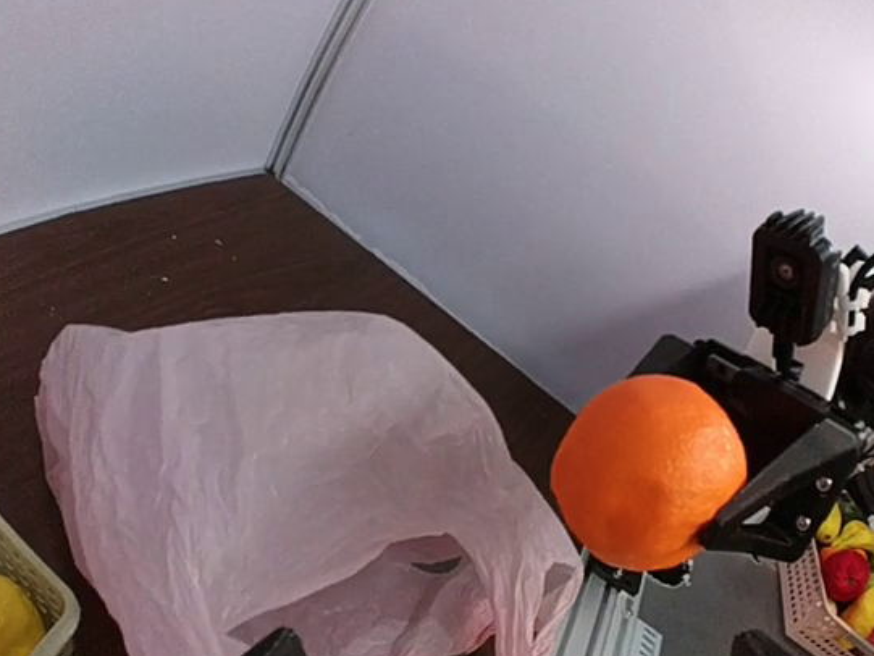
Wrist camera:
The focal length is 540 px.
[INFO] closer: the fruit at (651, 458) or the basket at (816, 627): The fruit
